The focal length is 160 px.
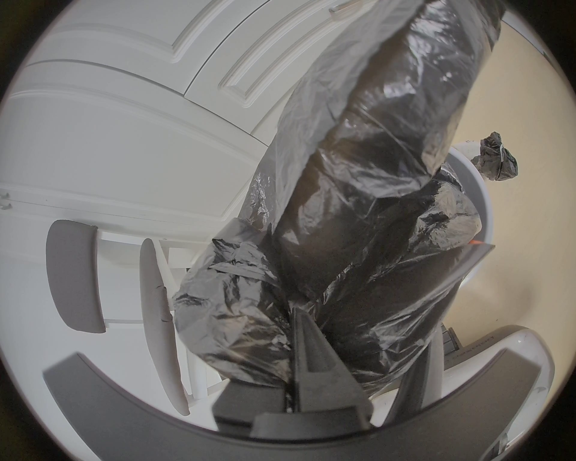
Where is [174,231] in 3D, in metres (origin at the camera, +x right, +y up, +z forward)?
(-0.444, -0.003, 0.526)

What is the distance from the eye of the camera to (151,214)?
15.98 inches

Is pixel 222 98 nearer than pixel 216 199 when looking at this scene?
Yes

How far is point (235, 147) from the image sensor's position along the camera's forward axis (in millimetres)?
378

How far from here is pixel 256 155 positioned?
0.43 meters

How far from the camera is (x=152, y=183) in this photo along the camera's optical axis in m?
0.33

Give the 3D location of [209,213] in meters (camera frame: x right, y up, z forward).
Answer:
(-0.293, 0.068, 0.545)

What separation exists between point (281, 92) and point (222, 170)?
0.27m

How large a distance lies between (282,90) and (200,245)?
595 millimetres

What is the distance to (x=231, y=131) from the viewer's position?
1.098 ft

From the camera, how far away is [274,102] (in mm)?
308

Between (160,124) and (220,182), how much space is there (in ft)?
0.80

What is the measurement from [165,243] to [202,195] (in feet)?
0.71

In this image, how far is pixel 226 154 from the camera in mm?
384

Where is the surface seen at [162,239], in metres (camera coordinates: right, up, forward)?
(-0.428, -0.029, 0.443)

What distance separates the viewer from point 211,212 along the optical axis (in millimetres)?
546

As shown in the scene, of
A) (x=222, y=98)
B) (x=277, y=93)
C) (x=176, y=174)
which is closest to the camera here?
(x=222, y=98)

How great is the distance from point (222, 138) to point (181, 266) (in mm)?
748

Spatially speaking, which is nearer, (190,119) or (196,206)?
(190,119)

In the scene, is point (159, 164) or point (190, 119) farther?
point (159, 164)

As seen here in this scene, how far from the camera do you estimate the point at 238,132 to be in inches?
13.49

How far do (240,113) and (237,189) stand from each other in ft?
0.86

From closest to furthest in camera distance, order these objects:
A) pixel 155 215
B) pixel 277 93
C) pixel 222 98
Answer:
pixel 222 98 < pixel 277 93 < pixel 155 215
